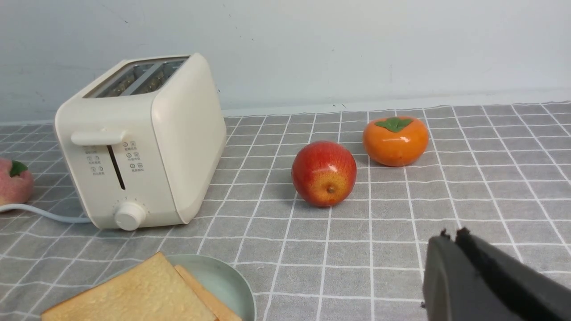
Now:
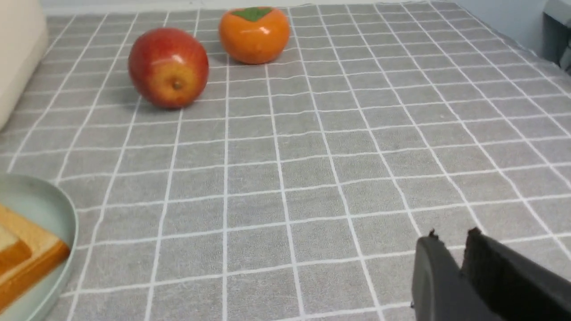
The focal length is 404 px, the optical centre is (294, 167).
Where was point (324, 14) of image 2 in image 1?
[459, 116]
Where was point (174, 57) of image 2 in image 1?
[331, 167]
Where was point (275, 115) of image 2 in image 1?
[416, 220]
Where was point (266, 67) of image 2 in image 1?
[404, 169]
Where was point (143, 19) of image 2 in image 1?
[295, 121]
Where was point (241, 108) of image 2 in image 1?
[383, 210]
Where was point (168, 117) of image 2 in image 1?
[320, 214]
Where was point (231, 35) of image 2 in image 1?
[374, 142]
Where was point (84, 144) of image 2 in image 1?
[254, 233]
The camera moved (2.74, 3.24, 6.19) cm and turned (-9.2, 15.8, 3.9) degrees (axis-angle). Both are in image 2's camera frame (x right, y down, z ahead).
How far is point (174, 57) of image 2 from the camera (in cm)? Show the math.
In image 1: (331, 167)
Lens distortion: small
Corrected for the turn = (331, 167) rotated by (9.2, -15.8, -3.9) degrees = (216, 102)
Disparity in y = 102 - 57 = 45 px
Pixels from centre = 102 - 167 = -65 px
Depth = (focal length × move down - pixels from centre × move ahead) / disparity = (404 × 3.24 - (-65) × 6.19) / 45 = (1308.96 - (-402.35)) / 45 = 1711.31 / 45 = 38.0 cm
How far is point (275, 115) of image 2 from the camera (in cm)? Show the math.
In image 1: (416, 220)
Lens distortion: small
Corrected for the turn = (416, 220) rotated by (9.2, -15.8, -3.9) degrees = (301, 149)
Disparity in y = 149 - 115 = 34 px
Pixels from centre = 149 - 167 = -18 px
Depth = (focal length × move down - pixels from centre × move ahead) / disparity = (404 × 3.24 - (-18) × 6.19) / 34 = (1308.96 - (-111.42)) / 34 = 1420.38 / 34 = 41.8 cm
